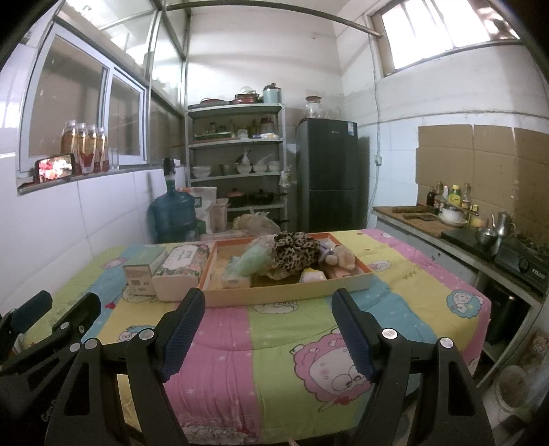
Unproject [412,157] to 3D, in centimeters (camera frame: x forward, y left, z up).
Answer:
(140.1, -119.9, 64.8)

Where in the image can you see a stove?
(523,265)

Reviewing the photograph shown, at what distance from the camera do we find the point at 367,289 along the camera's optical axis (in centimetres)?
34.6

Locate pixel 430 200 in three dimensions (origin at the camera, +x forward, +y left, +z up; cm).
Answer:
(122.9, -118.4, 25.3)

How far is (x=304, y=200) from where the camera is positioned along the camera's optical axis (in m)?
2.172

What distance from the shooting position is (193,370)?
0.663 feet

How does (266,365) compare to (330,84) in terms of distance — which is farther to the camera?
(330,84)

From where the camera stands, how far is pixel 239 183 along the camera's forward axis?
2287 mm

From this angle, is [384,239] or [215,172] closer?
[384,239]

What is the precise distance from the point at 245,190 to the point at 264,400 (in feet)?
7.401

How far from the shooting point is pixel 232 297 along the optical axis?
31.9cm

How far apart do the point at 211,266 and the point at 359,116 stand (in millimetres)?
2440

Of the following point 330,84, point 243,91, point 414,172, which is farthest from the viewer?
point 330,84

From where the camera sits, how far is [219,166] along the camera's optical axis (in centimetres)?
214.7

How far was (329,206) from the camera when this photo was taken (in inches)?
82.65

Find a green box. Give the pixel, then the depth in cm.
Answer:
[139,274], 32.9 cm

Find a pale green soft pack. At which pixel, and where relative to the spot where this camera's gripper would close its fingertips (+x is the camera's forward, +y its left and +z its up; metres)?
(252,261), offset (0.226, 0.031, -0.008)

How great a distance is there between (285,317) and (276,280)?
10.7cm

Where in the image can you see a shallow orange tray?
(292, 295)

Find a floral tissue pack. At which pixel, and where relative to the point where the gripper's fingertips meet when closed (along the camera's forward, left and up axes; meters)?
(180, 271), offset (0.195, 0.149, -0.024)

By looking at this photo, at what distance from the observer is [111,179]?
656mm

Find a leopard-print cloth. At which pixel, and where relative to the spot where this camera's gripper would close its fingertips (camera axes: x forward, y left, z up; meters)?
[295,252], offset (0.229, -0.042, 0.006)

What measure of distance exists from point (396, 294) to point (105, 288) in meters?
0.596
